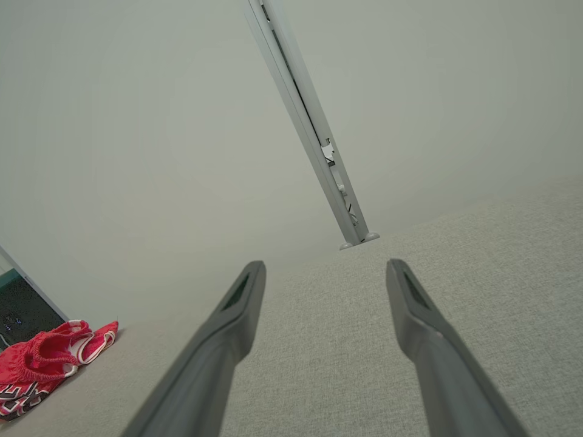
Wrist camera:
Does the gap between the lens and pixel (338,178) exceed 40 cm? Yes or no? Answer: yes
